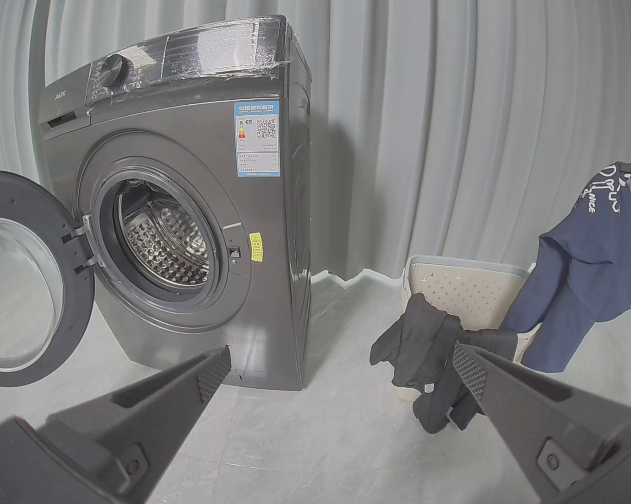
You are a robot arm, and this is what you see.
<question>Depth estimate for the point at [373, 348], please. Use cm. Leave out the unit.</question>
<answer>51.7</answer>
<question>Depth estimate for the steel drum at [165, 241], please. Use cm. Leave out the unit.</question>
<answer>67.9</answer>
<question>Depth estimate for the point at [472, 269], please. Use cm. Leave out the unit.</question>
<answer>60.4</answer>
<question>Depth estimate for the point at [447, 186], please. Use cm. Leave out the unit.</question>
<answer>87.7</answer>
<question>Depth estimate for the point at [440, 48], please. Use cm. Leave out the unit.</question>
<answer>64.4</answer>
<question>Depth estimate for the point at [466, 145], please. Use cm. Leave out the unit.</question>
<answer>85.0</answer>
